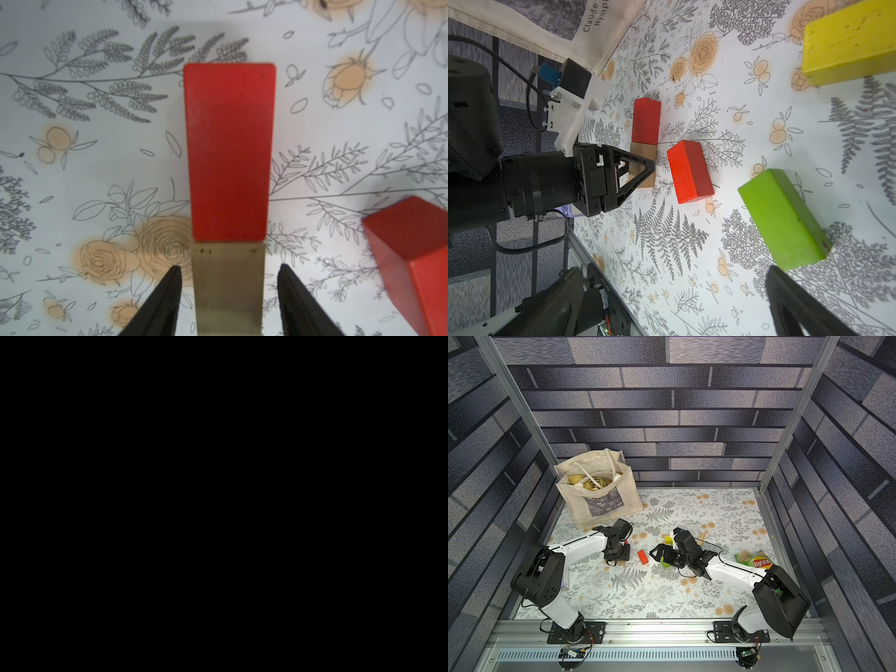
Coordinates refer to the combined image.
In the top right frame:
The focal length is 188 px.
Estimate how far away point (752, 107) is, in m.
0.17
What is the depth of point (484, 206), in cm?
15.7
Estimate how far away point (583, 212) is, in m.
0.20
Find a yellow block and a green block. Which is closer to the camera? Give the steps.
Yellow block: at (865, 41), depth ≈ 10.1 cm
Green block: at (781, 217), depth ≈ 12.9 cm
Compare the depths: 10.1 < 12.9
Closer to the camera: yellow block
